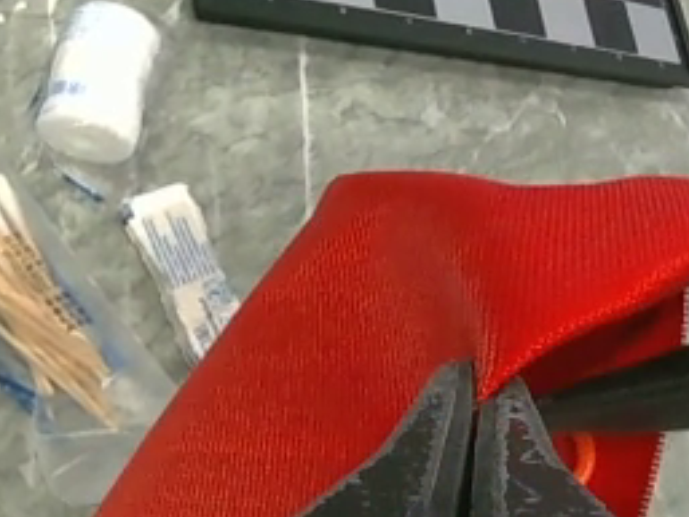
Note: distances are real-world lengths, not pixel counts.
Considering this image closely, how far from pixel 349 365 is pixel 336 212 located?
1.88 inches

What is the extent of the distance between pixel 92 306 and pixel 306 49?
0.159 metres

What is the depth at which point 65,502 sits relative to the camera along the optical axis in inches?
14.20

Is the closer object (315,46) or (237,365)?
(237,365)

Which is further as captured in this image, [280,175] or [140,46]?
[280,175]

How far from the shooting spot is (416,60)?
512 mm

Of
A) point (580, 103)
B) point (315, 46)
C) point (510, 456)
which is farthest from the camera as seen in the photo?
point (580, 103)

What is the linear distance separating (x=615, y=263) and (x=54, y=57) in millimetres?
287

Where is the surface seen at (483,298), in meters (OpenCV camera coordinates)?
(0.021, 0.006, 0.157)

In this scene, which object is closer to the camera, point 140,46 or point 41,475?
point 41,475

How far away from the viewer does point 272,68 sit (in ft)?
1.525

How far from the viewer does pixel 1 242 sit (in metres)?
0.371

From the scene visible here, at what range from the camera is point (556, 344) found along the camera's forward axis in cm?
14.4

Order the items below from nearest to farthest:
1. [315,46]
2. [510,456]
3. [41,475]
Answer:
[510,456] → [41,475] → [315,46]

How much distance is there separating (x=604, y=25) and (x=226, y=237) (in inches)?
10.37

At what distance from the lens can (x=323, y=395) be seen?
0.587 feet

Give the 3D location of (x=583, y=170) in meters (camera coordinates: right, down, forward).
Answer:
(0.127, -0.047, 0.547)

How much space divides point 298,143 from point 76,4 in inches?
4.00

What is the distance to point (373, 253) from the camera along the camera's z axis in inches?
7.85

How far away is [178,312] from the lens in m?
0.398

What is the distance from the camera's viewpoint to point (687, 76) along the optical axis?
0.592m

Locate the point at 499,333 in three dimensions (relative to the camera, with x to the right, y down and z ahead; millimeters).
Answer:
(22, 10, 146)

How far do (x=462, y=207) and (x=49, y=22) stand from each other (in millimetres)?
274
